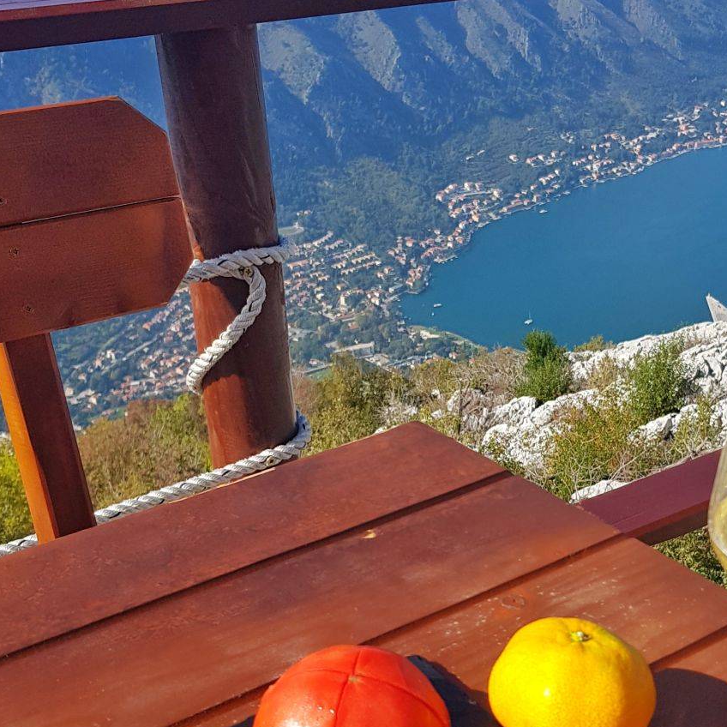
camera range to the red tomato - 20.1 inches
